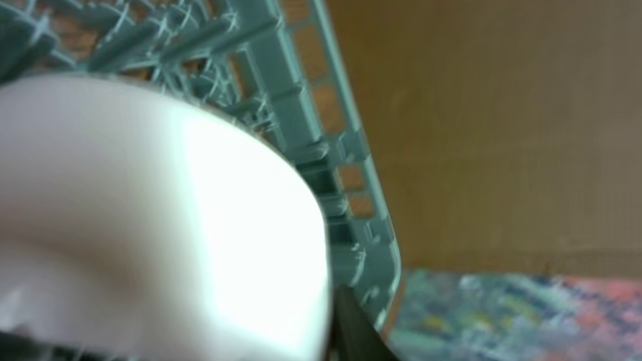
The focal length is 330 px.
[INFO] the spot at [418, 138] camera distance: 50.0 centimetres
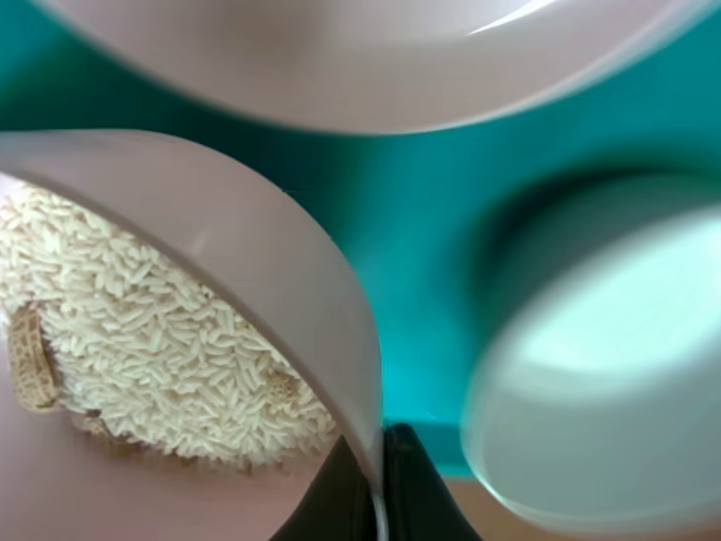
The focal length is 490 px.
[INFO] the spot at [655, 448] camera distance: 17.5 centimetres
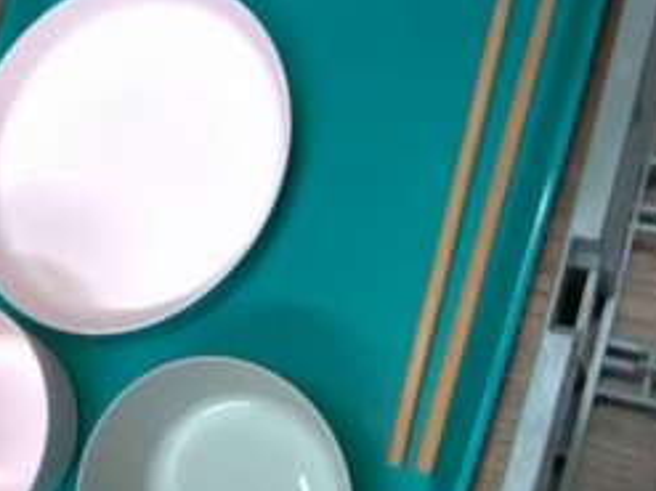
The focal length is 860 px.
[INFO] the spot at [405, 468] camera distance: 36.5 centimetres
